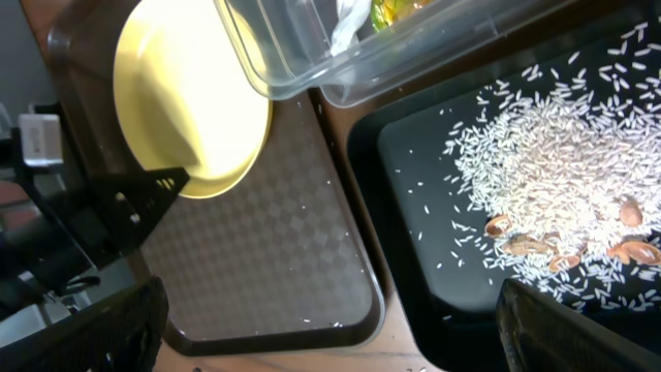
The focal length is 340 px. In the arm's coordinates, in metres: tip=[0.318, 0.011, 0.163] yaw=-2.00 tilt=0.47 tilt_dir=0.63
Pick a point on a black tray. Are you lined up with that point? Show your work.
Black tray: pixel (398, 138)
Spot straight below the gripper: (420, 190)
Gap right in the image ~ -0.019 m
Gap up in the image ~ 0.036 m
Image right, in the arm's axes = (cos(yaw), sin(yaw)) = (cos(-2.00), sin(-2.00)) = (-0.416, -0.909)
Image up, in the arm's axes = (-sin(yaw), cos(yaw)) = (0.909, -0.416)
Move = gap right * image right + gap up * image up = -0.019 * (-0.416, -0.909) + 0.036 * (0.909, -0.416) = (0.041, 0.002) m
Target = tip + move = (0.318, 0.011) + (0.041, 0.002) = (0.359, 0.013) m
Distance to move = sqrt(0.041**2 + 0.002**2) = 0.041 m
Lined up (within 0.02 m)? 0.041 >= 0.02, so no
